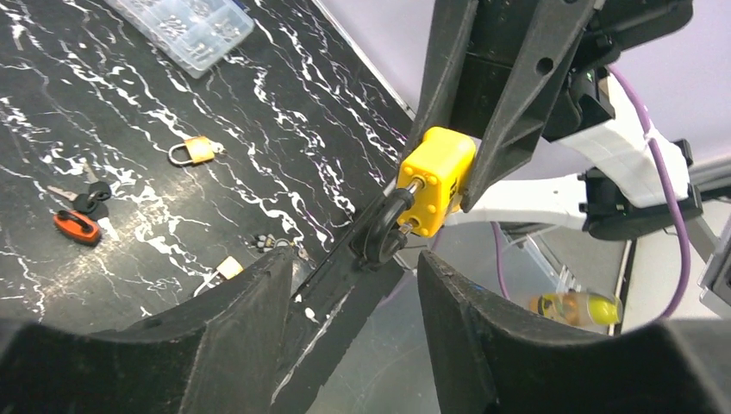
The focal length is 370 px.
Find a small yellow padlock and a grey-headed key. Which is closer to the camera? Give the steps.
Small yellow padlock: pixel (204, 148), depth ≈ 53.6 cm
Grey-headed key: pixel (100, 187), depth ≈ 45.8 cm
Comparison: 45.8 < 53.6
Answer: grey-headed key
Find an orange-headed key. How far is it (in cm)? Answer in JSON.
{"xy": [74, 224], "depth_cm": 40.3}
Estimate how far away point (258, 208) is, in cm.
56.7
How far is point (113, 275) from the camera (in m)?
0.446
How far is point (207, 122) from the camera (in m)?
0.558
